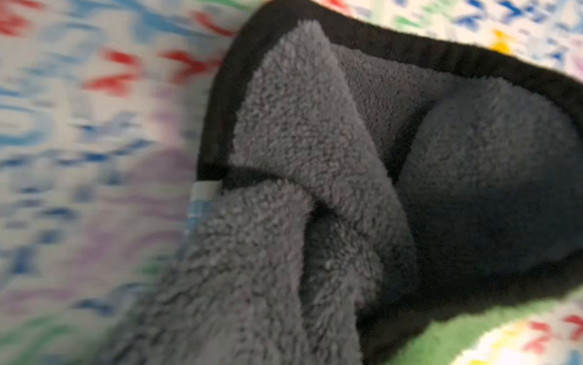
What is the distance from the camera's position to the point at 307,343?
0.04 m

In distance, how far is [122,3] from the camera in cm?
8.7

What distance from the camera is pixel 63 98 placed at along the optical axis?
0.267 ft

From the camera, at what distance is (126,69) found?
0.09m

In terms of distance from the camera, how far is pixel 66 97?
81mm

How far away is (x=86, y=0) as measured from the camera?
85 millimetres

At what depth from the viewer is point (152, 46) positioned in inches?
3.44

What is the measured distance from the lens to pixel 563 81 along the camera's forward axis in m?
0.06
